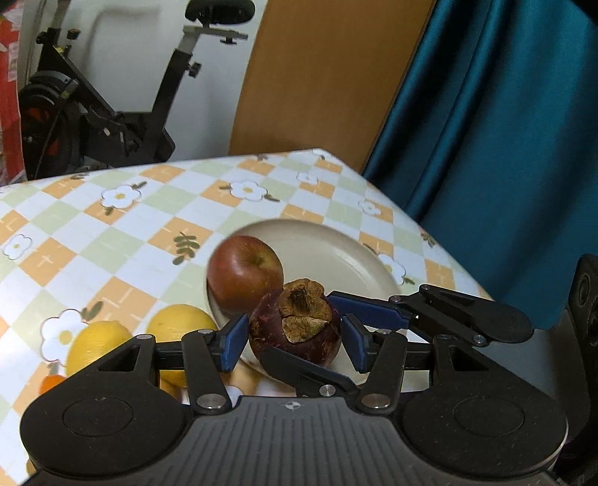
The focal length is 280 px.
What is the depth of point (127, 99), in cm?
93.0
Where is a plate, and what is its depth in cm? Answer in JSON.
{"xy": [314, 252], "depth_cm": 32.0}
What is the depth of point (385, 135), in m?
0.578
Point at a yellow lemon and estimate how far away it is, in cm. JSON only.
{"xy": [100, 336], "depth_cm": 13.9}
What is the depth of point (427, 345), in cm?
9.5
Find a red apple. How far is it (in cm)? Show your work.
Location: (243, 267)
Edges: (213, 296), (271, 248)
Apparent size = √((271 - 213)² + (296 - 248)²) = 75 px
Physical size ≈ 6.1 cm
Distance from the camera = focal length · physical size / apparent size = 280 · 6.1 / 75 = 22.8 cm
